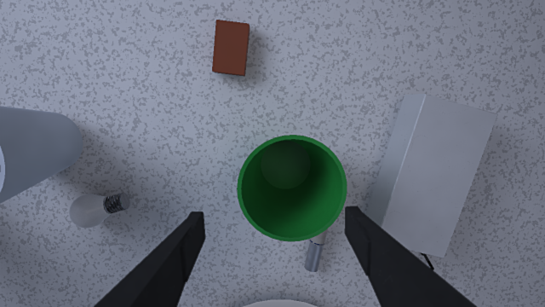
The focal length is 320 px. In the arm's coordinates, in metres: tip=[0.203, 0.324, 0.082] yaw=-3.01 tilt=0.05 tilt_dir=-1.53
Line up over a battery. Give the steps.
Battery: at (315, 251)
Going straight down, the gripper lands at: (272, 162)
Gap right in the image ≈ 0.041 m
Gap up in the image ≈ -0.089 m
Image right, in the arm's axes = (cos(yaw), sin(yaw)) = (cos(-3.01), sin(-3.01)) = (-0.991, -0.131)
Image up, in the arm's axes = (-sin(yaw), cos(yaw)) = (0.131, -0.991)
Move = gap right × image right + gap up × image up = 0.041 × (-0.991, -0.131) + (-0.089) × (0.131, -0.991) = (-0.052, 0.083) m
New position = tip + move = (0.203, 0.324) + (-0.052, 0.083) = (0.151, 0.407) m
Distance to move = √((-0.052)² + 0.083²) = 0.098 m
Lined up to begin with (within 0.02 m)? 0.098 ≥ 0.02, so no
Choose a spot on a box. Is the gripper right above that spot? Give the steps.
Box: at (429, 170)
Going straight down, the gripper lands at: (272, 162)
Gap right in the image ≈ 0.136 m
Gap up in the image ≈ -0.004 m
Image right, in the arm's axes = (cos(yaw), sin(yaw)) = (cos(-3.01), sin(-3.01)) = (-0.991, -0.131)
Image up, in the arm's axes = (-sin(yaw), cos(yaw)) = (0.131, -0.991)
Move = gap right × image right + gap up × image up = 0.136 × (-0.991, -0.131) + (-0.004) × (0.131, -0.991) = (-0.135, -0.014) m
New position = tip + move = (0.203, 0.324) + (-0.135, -0.014) = (0.068, 0.310) m
Distance to move = √((-0.135)² + (-0.014)²) = 0.136 m
Lined up (within 0.02 m)? 0.136 ≥ 0.02, so no
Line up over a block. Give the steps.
Block: at (231, 48)
Going straight down, the gripper lands at: (272, 162)
Gap right in the image ≈ -0.032 m
Gap up in the image ≈ 0.106 m
Image right, in the arm's axes = (cos(yaw), sin(yaw)) = (cos(-3.01), sin(-3.01)) = (-0.991, -0.131)
Image up, in the arm's axes = (-sin(yaw), cos(yaw)) = (0.131, -0.991)
Move = gap right × image right + gap up × image up = -0.032 × (-0.991, -0.131) + 0.106 × (0.131, -0.991) = (0.046, -0.101) m
New position = tip + move = (0.203, 0.324) + (0.046, -0.101) = (0.249, 0.223) m
Distance to move = √(0.046² + (-0.101)²) = 0.111 m
Lined up to begin with (within 0.02 m)? 0.111 ≥ 0.02, so no
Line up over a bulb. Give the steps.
Bulb: at (96, 208)
Going straight down, the gripper lands at: (272, 162)
Gap right in the image ≈ -0.162 m
Gap up in the image ≈ -0.033 m
Image right, in the arm's axes = (cos(yaw), sin(yaw)) = (cos(-3.01), sin(-3.01)) = (-0.991, -0.131)
Image up, in the arm's axes = (-sin(yaw), cos(yaw)) = (0.131, -0.991)
Move = gap right × image right + gap up × image up = -0.162 × (-0.991, -0.131) + (-0.033) × (0.131, -0.991) = (0.156, 0.054) m
New position = tip + move = (0.203, 0.324) + (0.156, 0.054) = (0.359, 0.378) m
Distance to move = √(0.156² + 0.054²) = 0.165 m
Lined up to begin with (within 0.02 m)? 0.165 ≥ 0.02, so no
